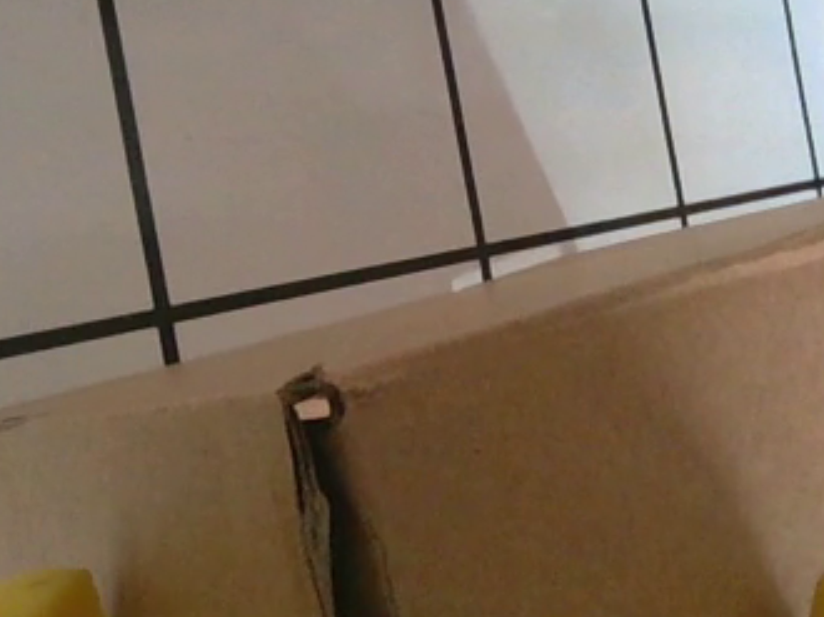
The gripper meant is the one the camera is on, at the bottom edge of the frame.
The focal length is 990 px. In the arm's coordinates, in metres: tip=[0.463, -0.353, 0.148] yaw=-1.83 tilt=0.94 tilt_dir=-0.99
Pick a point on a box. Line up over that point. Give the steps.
Box: pixel (455, 568)
Where the gripper would land: (452, 615)
Error right in the image ≈ -0.014 m
Error up in the image ≈ 0.007 m
Image right, in the arm's axes = (cos(yaw), sin(yaw)) = (cos(-1.83), sin(-1.83)) = (-0.256, -0.967)
Image up, in the arm's axes = (-sin(yaw), cos(yaw)) = (0.967, -0.256)
Move = error right * image right + error up * image up = -0.014 * (-0.256, -0.967) + 0.007 * (0.967, -0.256) = (0.010, 0.012) m
New position = tip + move = (0.463, -0.353) + (0.010, 0.012) = (0.473, -0.341) m
Distance to move = sqrt(0.010^2 + 0.012^2) = 0.016 m
Lined up already (within 0.02 m)? 0.016 < 0.02, so yes
